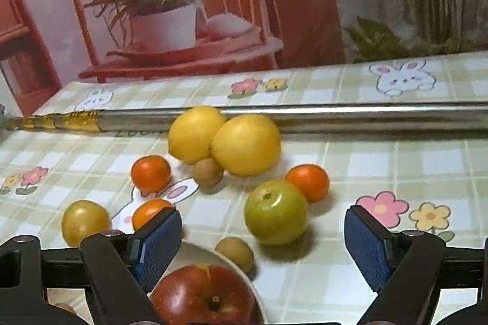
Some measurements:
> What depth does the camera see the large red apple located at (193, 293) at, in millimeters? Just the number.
196
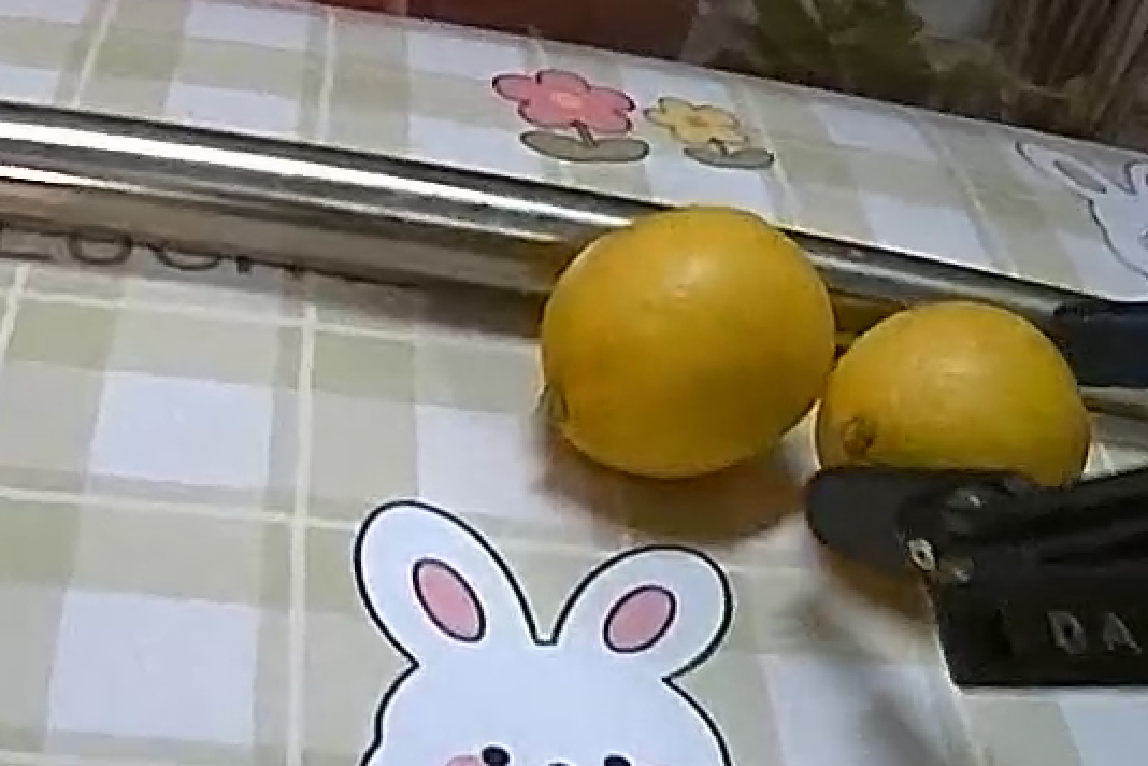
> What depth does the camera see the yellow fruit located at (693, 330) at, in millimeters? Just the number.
312
